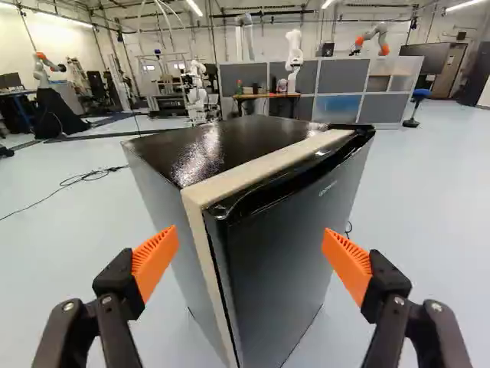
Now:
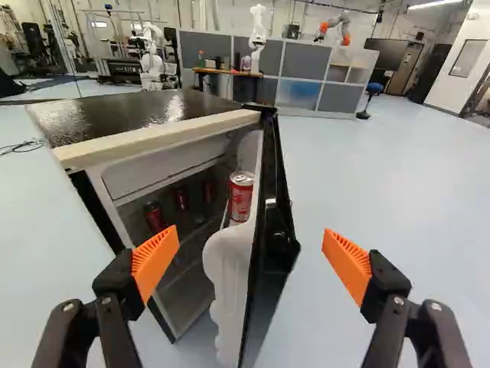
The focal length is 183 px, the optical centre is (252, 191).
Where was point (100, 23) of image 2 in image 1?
[149, 66]
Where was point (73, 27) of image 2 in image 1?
[127, 71]
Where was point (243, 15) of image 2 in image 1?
[272, 43]
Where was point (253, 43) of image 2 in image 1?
[291, 65]
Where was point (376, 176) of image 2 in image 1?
[445, 191]
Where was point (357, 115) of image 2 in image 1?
[404, 123]
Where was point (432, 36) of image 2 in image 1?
[475, 34]
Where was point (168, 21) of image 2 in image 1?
[206, 58]
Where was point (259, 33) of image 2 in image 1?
[296, 55]
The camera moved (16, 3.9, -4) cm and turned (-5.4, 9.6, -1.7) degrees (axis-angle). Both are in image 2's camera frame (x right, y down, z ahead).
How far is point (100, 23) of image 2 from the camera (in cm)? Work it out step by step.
Same point in image 1: (149, 66)
Lens distortion: too large to triangulate
Estimated depth ≈ 503.1 cm
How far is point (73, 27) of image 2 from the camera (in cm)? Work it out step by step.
Same point in image 1: (127, 71)
Lens distortion: too large to triangulate
Estimated depth ≈ 493.5 cm
